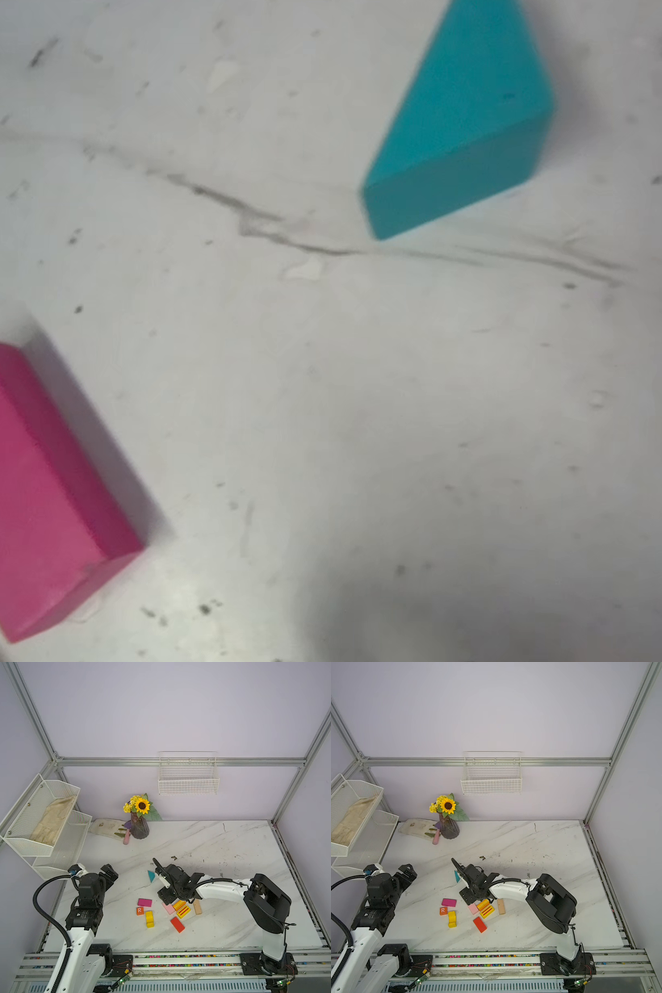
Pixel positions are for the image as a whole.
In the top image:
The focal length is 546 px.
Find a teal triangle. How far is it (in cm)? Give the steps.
Pixel: (461, 93)
Edges: (415, 75), (547, 138)
Size in the image = √((547 - 415)² + (138 - 75)²) = 146 px
Actual size ≈ 2.9 cm
Depth = focal length × actual size / size in the image = 546 × 2.9 / 146 = 10.8 cm
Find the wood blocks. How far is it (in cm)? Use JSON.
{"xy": [9, 487], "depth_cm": 12.1}
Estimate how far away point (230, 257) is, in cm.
13.8
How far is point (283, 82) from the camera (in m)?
0.142
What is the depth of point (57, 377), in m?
0.139
